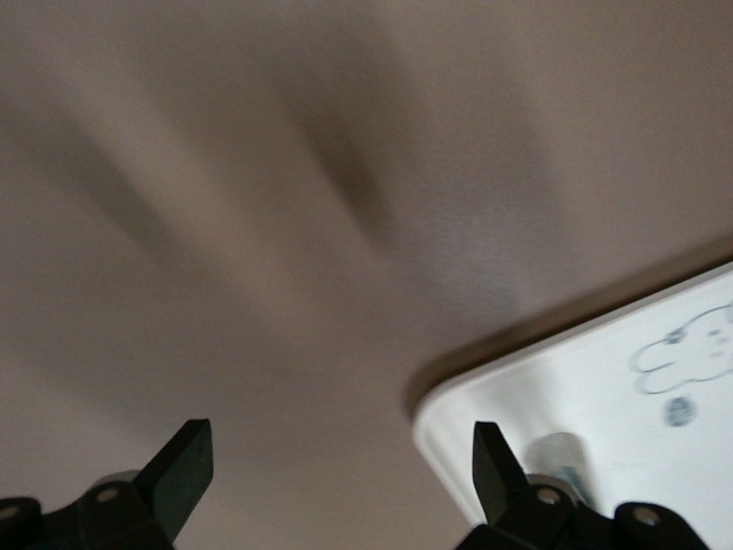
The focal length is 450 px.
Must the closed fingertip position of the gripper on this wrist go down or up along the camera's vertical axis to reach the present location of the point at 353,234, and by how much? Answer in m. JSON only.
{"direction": "up", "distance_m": 0.081}

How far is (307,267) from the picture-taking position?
0.638ft

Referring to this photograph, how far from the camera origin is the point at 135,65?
14.9cm

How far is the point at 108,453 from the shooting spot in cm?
24.7

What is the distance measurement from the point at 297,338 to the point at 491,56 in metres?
0.145

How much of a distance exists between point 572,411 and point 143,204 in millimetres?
245

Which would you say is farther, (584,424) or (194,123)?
(584,424)

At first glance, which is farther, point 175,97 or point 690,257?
point 690,257

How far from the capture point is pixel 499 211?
18.7 centimetres

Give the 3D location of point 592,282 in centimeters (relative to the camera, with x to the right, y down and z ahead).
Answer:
(10.6, 0.1, 21.0)

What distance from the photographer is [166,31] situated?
0.144 meters

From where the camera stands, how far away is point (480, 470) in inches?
5.46

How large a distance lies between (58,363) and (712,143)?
306 millimetres

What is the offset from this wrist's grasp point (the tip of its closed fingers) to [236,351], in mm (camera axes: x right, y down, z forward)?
(-55, -27, 52)

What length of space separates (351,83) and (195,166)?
6.6cm

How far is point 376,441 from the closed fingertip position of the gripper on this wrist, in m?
0.101

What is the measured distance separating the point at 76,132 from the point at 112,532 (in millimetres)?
137

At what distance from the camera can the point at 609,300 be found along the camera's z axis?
0.217m

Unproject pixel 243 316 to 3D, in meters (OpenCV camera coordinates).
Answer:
(-0.059, 0.017, 0.206)

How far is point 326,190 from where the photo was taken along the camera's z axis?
17.7 cm

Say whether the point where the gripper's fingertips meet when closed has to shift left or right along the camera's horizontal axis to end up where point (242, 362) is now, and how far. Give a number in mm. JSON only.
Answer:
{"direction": "left", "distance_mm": 53}

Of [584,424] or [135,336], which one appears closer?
[135,336]

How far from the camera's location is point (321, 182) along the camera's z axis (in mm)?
175

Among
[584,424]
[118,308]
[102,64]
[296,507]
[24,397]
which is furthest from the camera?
[296,507]

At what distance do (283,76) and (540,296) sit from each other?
0.487 feet

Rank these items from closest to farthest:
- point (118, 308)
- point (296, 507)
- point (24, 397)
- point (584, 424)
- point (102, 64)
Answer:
point (102, 64) < point (118, 308) < point (24, 397) < point (584, 424) < point (296, 507)

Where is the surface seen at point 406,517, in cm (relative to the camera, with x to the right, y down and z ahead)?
(2.5, 16.3, 30.2)
